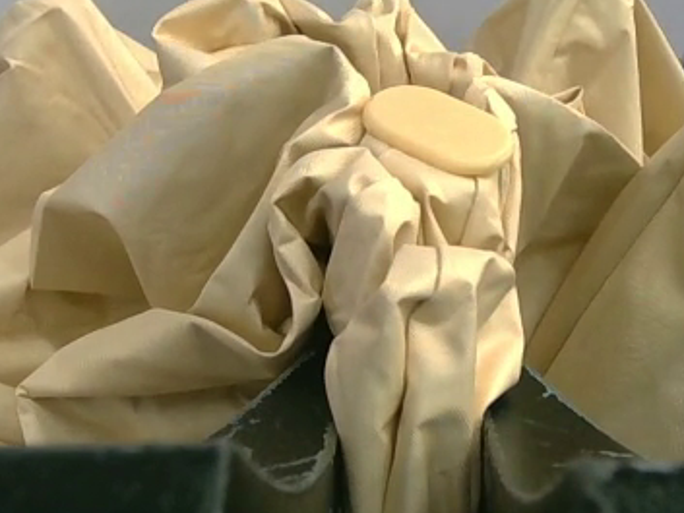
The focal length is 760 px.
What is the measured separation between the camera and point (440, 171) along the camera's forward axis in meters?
0.106

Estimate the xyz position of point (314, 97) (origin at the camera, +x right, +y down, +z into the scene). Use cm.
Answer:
(-0.4, -2.8, 13.2)

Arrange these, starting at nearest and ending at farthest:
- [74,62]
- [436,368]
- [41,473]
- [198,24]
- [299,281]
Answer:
[41,473]
[436,368]
[299,281]
[198,24]
[74,62]

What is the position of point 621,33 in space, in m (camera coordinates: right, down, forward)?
(0.062, -0.050, 0.162)

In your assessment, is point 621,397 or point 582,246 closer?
point 621,397

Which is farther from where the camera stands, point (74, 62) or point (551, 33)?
point (74, 62)

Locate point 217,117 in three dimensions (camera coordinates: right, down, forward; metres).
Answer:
(-0.021, -0.024, 0.135)

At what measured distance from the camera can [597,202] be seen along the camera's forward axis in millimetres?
147

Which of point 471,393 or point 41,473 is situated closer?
point 41,473

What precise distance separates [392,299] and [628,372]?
62mm

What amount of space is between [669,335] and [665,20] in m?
0.737

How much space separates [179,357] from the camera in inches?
4.74

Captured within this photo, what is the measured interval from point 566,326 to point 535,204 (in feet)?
0.079

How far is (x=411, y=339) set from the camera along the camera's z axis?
8.8 centimetres

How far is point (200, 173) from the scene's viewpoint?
137 mm

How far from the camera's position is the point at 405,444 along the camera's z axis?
8.4 centimetres

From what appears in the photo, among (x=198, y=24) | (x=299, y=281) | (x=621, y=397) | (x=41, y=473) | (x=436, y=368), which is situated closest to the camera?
(x=41, y=473)

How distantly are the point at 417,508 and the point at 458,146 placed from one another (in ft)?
0.165

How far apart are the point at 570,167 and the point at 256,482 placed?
115 millimetres

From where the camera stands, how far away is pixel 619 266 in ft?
0.443

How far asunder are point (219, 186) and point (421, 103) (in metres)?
0.041

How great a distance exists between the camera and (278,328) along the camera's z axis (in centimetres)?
11.8

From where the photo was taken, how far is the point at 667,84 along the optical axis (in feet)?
0.553
